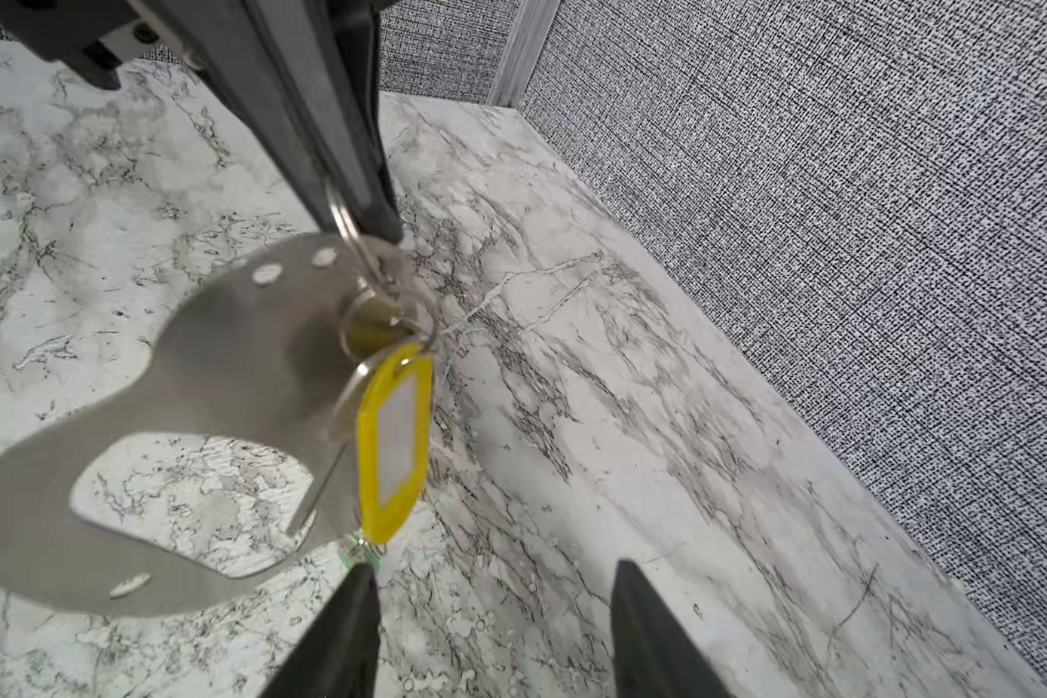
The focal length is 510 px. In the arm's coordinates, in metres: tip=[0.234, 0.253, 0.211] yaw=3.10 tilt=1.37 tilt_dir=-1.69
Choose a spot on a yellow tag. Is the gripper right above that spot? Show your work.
Yellow tag: pixel (392, 427)
Spot straight below the gripper: below the image
Gap right in the image: about -0.026 m
Gap up in the image: about 0.016 m
Image right, in the arm's axes = (cos(yaw), sin(yaw)) = (cos(3.10), sin(3.10)) = (-0.999, 0.042)
Image up, in the arm's axes = (-sin(yaw), cos(yaw)) = (-0.042, -0.999)
Move = gap right * image right + gap up * image up = -0.026 * (-0.999, 0.042) + 0.016 * (-0.042, -0.999) = (0.025, -0.017) m
New position = tip + move = (0.234, 0.253) + (0.025, -0.017) = (0.259, 0.236) m
Distance to move = sqrt(0.025^2 + (-0.017)^2) = 0.030 m
Lined up (within 0.02 m)? 0.030 >= 0.02, so no
